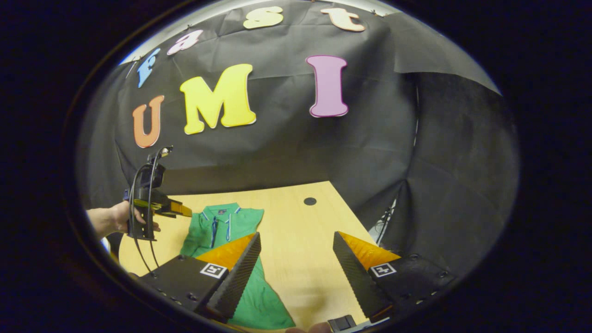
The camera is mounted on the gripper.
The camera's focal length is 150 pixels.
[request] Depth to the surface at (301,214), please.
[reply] 551mm
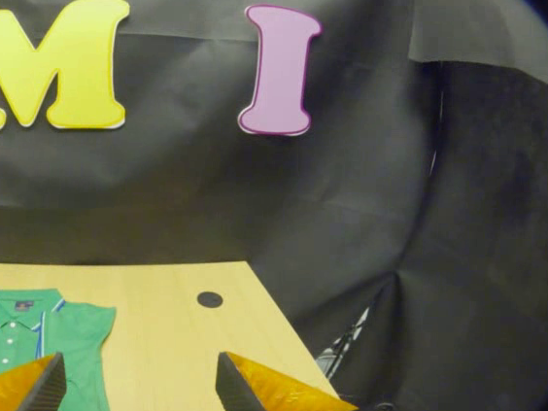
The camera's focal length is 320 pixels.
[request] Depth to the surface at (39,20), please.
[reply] 384mm
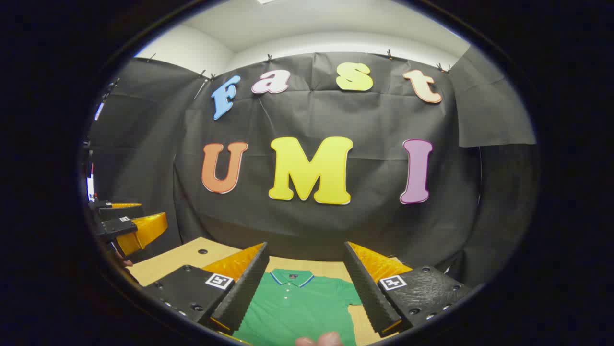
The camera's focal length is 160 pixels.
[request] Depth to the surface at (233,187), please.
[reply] 715mm
